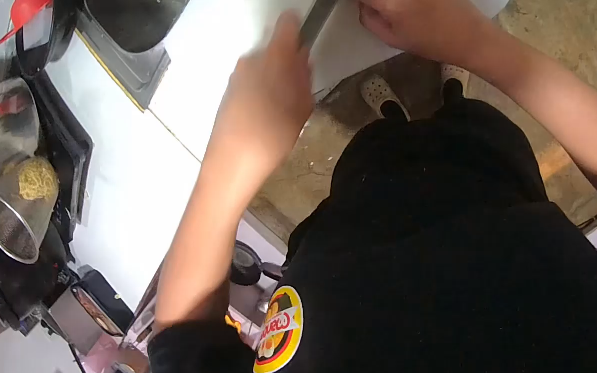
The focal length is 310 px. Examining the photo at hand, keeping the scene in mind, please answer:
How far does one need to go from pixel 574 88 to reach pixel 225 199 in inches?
11.29

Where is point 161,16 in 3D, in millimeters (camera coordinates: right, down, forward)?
(-298, -351, 525)

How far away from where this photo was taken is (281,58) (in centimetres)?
20.9

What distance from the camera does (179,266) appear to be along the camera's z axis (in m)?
0.250

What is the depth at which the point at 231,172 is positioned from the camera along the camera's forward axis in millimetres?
225

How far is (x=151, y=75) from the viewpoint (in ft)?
1.208

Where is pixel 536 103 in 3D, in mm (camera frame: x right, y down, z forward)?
(177, -69, 178)

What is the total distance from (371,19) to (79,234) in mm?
791

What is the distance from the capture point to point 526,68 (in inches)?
6.90

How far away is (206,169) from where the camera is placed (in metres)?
0.229

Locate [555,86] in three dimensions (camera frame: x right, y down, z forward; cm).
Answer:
(19.0, -8.4, 16.6)

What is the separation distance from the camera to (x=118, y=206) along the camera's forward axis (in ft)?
1.720

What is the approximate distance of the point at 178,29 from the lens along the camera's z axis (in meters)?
0.314

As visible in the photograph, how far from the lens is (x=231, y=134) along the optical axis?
0.719 feet

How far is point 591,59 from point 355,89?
39.22 inches
